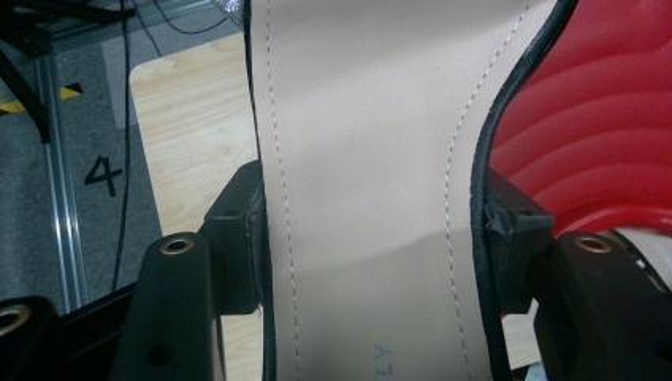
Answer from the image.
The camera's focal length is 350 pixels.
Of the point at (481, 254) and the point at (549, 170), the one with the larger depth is the point at (549, 170).
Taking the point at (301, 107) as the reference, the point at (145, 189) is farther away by forty-four inches.
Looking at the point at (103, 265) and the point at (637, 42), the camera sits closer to the point at (637, 42).
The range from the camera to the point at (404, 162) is three inches.
